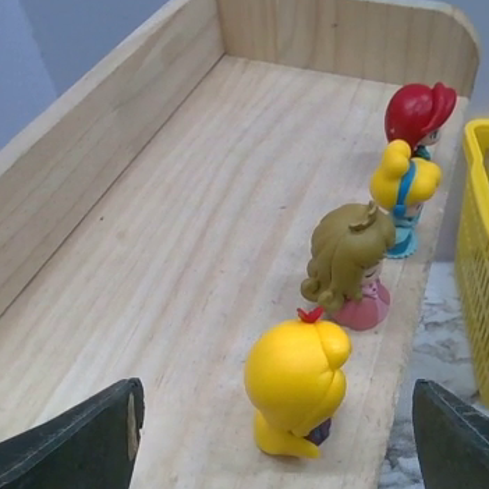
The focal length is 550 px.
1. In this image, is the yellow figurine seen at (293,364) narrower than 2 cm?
Nope
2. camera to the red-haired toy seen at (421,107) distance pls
Approx. 28.4 cm
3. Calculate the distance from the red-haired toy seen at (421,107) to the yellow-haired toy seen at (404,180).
Approx. 6.2 cm
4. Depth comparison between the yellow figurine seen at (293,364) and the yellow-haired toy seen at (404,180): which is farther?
The yellow-haired toy
